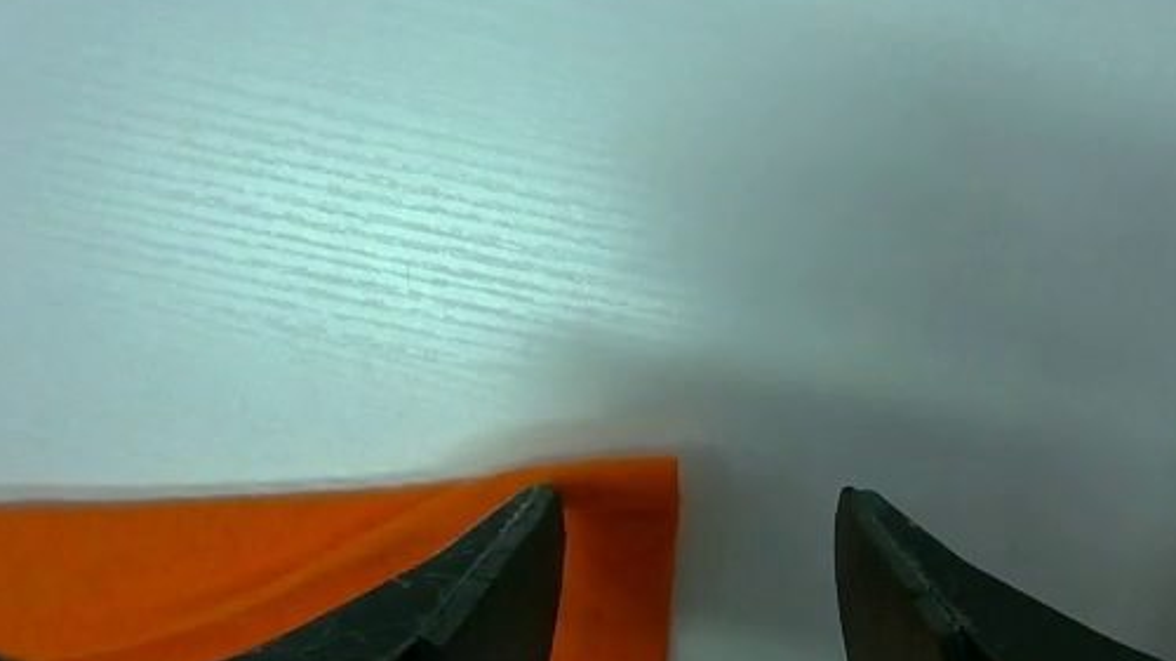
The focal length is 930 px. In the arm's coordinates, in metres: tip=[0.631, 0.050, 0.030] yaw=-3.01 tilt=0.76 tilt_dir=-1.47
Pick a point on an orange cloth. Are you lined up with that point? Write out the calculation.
Orange cloth: pixel (109, 593)
Going straight down, the gripper lands at: (693, 482)
Gap right in the picture: about -0.106 m
Gap up in the picture: about -0.019 m
Picture right, in the arm's axes = (cos(yaw), sin(yaw)) = (cos(-3.01), sin(-3.01)) = (-0.991, -0.131)
Picture up, in the arm's axes = (-sin(yaw), cos(yaw)) = (0.131, -0.991)
Move = gap right * picture right + gap up * picture up = -0.106 * (-0.991, -0.131) + (-0.019) * (0.131, -0.991) = (0.103, 0.033) m
Goal = tip + move = (0.631, 0.050) + (0.103, 0.033) = (0.734, 0.083) m
Distance to move = sqrt(0.103^2 + 0.033^2) = 0.108 m
Lined up (within 0.02 m)? 0.108 >= 0.02, so no
